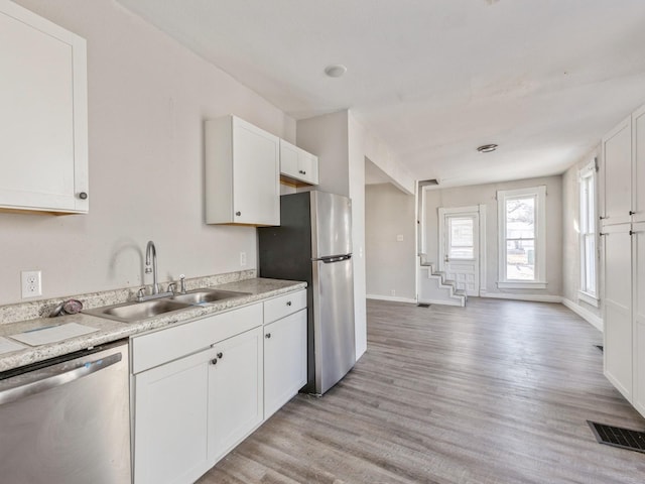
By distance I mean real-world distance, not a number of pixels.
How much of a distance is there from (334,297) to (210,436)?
140 centimetres

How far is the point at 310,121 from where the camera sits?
3.31 metres

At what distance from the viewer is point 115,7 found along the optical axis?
5.77 feet

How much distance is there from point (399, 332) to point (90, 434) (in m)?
3.80

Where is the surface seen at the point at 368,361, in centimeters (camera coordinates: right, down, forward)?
(50, 129, 328)

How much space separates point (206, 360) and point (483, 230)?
6839mm

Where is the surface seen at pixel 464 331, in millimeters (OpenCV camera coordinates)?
(2042, 1286, 4367)

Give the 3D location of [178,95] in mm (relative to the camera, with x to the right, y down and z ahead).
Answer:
(-1008, -1029, 2125)

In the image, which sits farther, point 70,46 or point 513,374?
point 513,374

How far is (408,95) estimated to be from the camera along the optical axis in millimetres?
2861

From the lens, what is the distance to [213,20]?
1891 millimetres

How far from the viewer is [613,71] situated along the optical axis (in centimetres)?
246

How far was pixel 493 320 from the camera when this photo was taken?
4.96m

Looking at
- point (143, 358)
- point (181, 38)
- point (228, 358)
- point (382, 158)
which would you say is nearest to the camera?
point (143, 358)

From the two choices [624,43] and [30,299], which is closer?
[30,299]

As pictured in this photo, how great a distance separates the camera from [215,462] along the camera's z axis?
1677 millimetres

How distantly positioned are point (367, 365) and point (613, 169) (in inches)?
109

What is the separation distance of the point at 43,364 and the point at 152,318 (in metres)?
0.40

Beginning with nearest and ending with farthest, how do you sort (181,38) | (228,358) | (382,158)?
(228,358), (181,38), (382,158)

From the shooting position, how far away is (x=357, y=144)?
3357 mm

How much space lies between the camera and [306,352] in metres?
2.58

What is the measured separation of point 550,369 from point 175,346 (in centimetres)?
352

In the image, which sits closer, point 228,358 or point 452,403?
point 228,358
